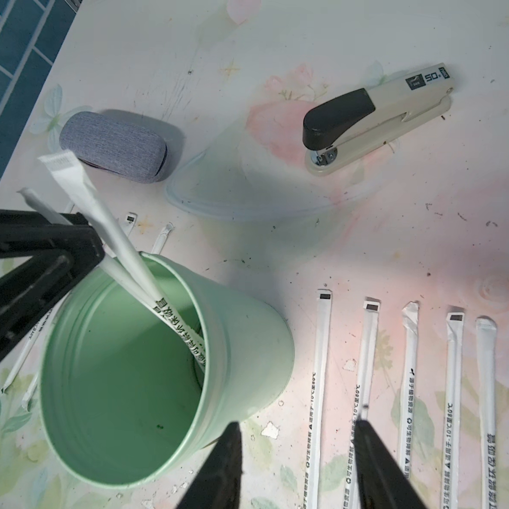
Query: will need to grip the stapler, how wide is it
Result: 6.1 centimeters
